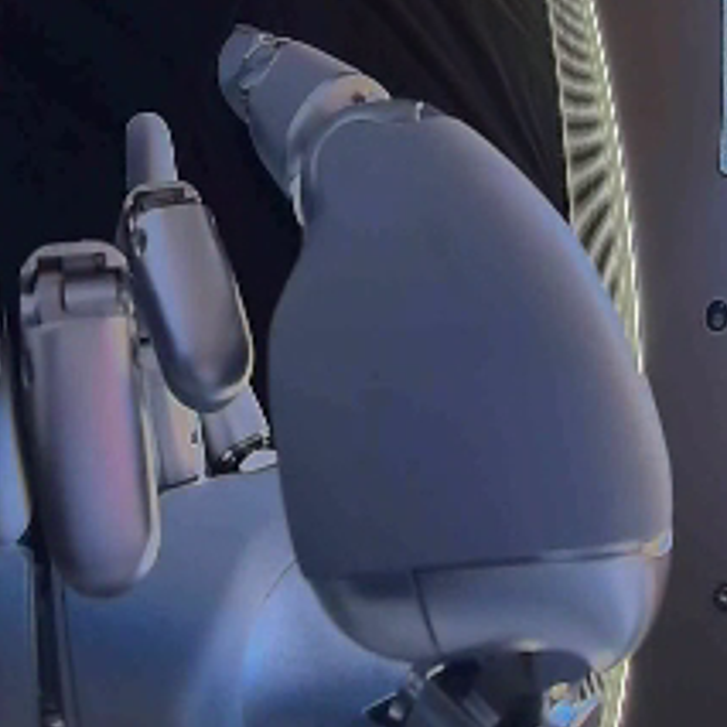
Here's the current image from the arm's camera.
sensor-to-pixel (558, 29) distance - 1.73m.
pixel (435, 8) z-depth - 1.10m.
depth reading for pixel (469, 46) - 1.21m.
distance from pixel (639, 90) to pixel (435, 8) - 1.03m.
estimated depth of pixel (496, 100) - 1.29m.
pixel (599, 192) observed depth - 1.55m.
